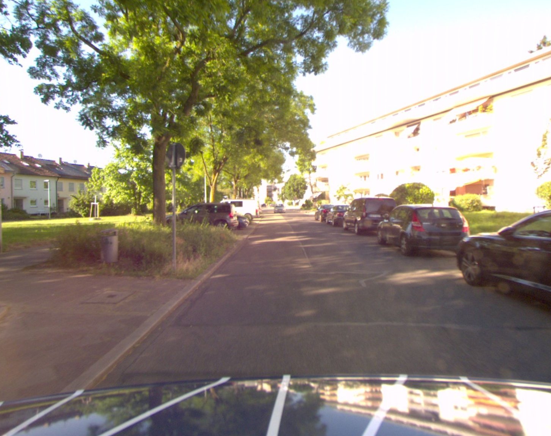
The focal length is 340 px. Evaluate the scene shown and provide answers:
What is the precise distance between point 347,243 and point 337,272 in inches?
239

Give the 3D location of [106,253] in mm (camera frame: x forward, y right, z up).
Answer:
(7709, -3665, -770)

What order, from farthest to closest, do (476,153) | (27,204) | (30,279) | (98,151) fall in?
(27,204), (476,153), (98,151), (30,279)

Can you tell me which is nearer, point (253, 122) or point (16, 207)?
point (253, 122)

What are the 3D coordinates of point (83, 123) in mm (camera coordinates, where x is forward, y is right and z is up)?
(10161, -5583, 2766)

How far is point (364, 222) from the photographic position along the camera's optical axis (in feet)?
50.6

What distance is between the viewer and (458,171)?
125ft

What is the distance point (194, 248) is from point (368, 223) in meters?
8.68

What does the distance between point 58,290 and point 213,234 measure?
5681 mm

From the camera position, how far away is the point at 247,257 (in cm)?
1102

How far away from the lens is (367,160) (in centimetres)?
5512

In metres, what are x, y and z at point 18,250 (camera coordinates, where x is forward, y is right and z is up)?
(11.80, -8.49, -1.05)

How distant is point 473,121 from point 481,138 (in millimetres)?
2540

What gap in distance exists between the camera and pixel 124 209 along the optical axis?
4784 centimetres

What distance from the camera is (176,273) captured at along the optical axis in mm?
8197

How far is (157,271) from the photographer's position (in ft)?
25.6

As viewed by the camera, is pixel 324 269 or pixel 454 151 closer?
pixel 324 269

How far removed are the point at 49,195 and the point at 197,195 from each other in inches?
857

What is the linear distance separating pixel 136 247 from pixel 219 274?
96.2 inches

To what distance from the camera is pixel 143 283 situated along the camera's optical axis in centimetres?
743

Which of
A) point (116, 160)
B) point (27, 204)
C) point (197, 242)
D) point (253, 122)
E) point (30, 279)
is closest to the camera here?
point (30, 279)

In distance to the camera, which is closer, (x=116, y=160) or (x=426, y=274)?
(x=426, y=274)

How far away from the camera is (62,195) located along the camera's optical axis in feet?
186
